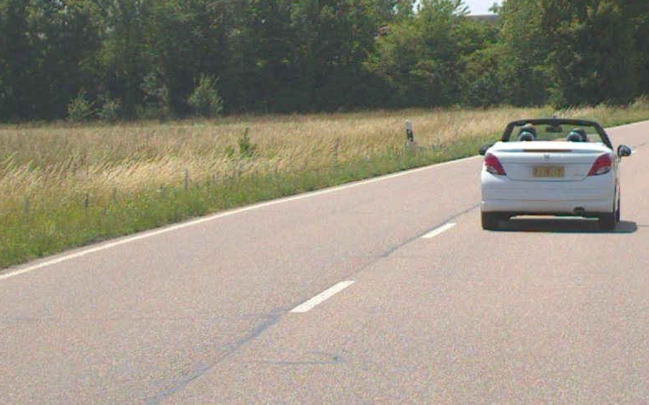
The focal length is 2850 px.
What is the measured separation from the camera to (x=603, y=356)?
17686mm

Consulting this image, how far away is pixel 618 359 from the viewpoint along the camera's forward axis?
17.4 meters

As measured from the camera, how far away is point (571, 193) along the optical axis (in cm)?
3398

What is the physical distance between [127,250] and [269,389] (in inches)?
563

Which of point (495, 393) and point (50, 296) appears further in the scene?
point (50, 296)

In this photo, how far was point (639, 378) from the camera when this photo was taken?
16309 millimetres

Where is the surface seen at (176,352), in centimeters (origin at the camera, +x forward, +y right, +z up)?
(1783, -92, -93)

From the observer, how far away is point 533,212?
34.7 meters

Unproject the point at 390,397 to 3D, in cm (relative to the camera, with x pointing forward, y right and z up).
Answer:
(1515, 35, -103)

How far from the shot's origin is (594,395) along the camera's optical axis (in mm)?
15429

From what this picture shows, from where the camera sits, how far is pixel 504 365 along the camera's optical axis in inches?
673

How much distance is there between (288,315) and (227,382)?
509 cm

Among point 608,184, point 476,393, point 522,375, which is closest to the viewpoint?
point 476,393

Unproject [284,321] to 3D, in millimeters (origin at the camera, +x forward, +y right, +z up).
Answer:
(20208, -285, -839)

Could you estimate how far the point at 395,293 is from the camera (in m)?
23.2

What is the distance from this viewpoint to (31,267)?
87.7ft

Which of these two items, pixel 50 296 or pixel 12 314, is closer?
pixel 12 314

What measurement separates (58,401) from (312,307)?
21.6 feet

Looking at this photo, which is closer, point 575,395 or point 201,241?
point 575,395

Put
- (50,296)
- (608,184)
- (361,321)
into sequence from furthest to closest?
(608,184) > (50,296) > (361,321)

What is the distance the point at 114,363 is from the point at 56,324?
3259mm

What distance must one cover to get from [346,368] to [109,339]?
2445mm

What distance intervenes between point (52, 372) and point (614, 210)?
18.1 metres
